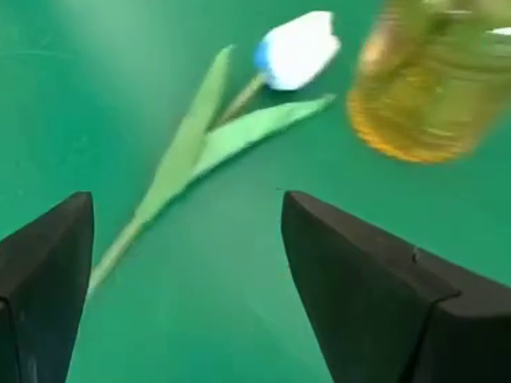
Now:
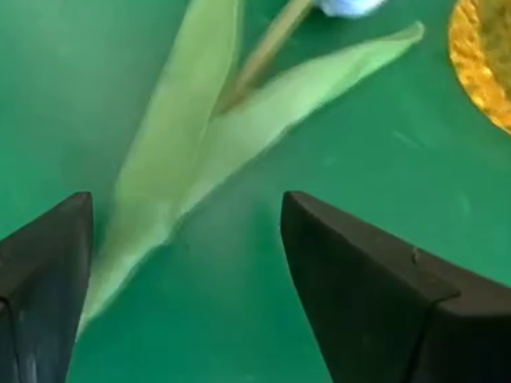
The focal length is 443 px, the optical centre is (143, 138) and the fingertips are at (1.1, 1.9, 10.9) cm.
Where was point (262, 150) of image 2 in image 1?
[233, 151]
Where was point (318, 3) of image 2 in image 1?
[266, 83]
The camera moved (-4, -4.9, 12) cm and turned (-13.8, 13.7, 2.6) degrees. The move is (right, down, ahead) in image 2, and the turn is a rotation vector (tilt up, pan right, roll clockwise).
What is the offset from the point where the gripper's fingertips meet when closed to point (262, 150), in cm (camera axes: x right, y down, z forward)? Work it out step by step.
In image 1: (233, 151)
Lens distortion: small
Without the rotation = (233, 151) rotated by (13.8, -13.7, -2.6) degrees = (124, 41)
Disparity in x = 124 - 262 = -138 px
Pixels from centre = 124 - 143 = -19 px
Depth = (focal length * move right - pixels from centre * move ahead) / disparity = (443 * (-4) - (-19) * 12) / (-138) = (-1772 - (-228)) / (-138) = -1544 / (-138) = 11.2 cm
Right of the camera = (x - centre x) * depth / focal length = (262 - 143) * 11.2 / 443 = 3.0 cm
Down from the camera = (y - centre y) * depth / focal length = (150 - 138) * 11.2 / 443 = 0.3 cm
From the fingertips = (right, down, depth) - fingertips = (3.0, 0.3, 11.2) - (1.1, 1.9, 10.9) = (1.9, -1.6, 0.3) cm
Between the fingers? maybe
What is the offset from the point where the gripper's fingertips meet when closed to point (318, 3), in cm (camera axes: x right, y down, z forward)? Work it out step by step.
In image 1: (266, 83)
Lens distortion: small
Without the rotation = (266, 83) rotated by (13.8, -13.7, -2.6) degrees = (156, -31)
Disparity in x = 156 - 318 = -162 px
Pixels from centre = 156 - 143 = 13 px
Depth = (focal length * move right - pixels from centre * move ahead) / disparity = (443 * (-4) - 13 * 12) / (-162) = (-1772 - 156) / (-162) = -1928 / (-162) = 11.9 cm
Right of the camera = (x - centre x) * depth / focal length = (318 - 143) * 11.9 / 443 = 4.7 cm
Down from the camera = (y - centre y) * depth / focal length = (3 - 138) * 11.9 / 443 = -3.6 cm
From the fingertips = (right, down, depth) - fingertips = (4.7, -3.6, 11.9) - (1.1, 1.9, 10.9) = (3.6, -5.5, 1.0) cm
Between the fingers? no
